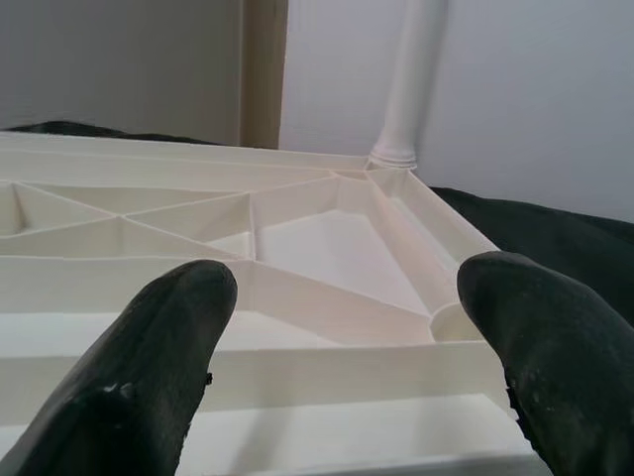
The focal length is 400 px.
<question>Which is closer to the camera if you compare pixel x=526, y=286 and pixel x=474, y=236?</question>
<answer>pixel x=526, y=286</answer>
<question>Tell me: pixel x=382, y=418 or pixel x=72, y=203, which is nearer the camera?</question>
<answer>pixel x=382, y=418</answer>
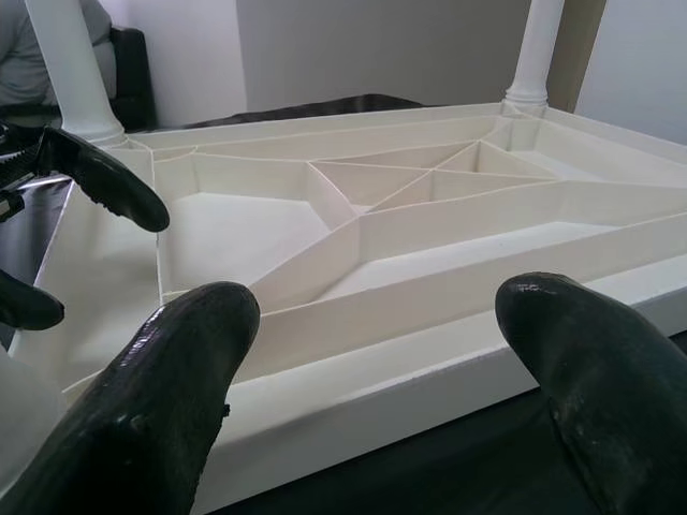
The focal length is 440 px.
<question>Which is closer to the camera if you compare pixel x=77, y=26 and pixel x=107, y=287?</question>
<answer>pixel x=107, y=287</answer>
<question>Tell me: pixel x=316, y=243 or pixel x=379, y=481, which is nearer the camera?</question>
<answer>pixel x=379, y=481</answer>
